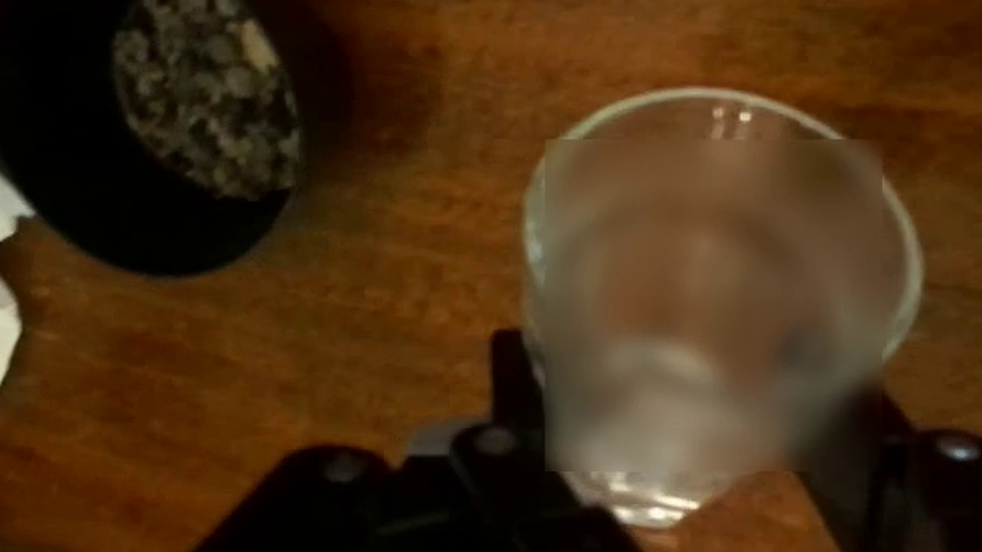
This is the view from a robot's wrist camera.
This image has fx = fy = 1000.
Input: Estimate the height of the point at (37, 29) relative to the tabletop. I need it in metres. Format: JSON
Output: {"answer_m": 0.019}
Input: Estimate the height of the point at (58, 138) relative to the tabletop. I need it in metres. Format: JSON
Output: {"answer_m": 0.021}
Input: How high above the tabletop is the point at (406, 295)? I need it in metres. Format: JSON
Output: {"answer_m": 0.000}
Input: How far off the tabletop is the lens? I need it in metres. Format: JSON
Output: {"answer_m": 0.219}
